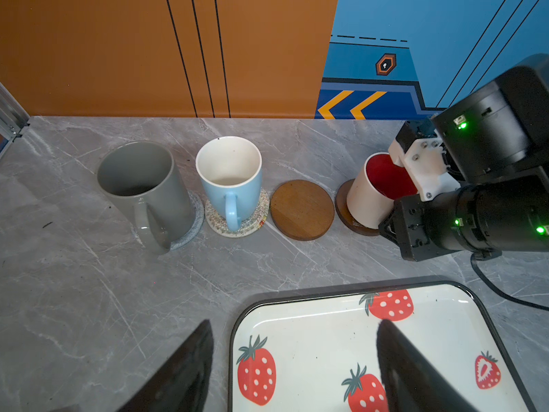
range to the grey woven coaster at 253,224 from gripper tips: 28.5 centimeters.
the blue mug at 227,162 distance along gripper axis: 26.6 centimeters.
the blue mug at 227,162 offset from gripper (L/R): Left by 9.6 centimeters.
